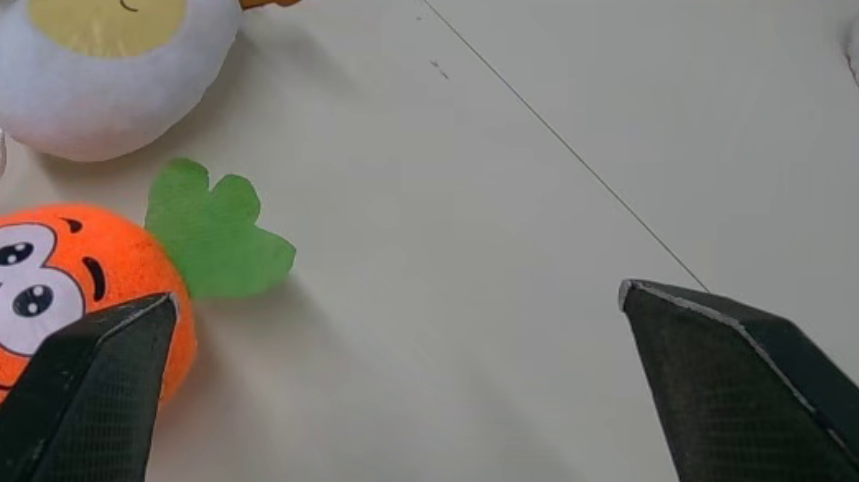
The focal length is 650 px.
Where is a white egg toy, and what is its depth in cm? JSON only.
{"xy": [102, 58], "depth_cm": 20.4}
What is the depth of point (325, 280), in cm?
21.6
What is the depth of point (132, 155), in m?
0.234
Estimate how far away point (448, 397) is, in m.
0.201
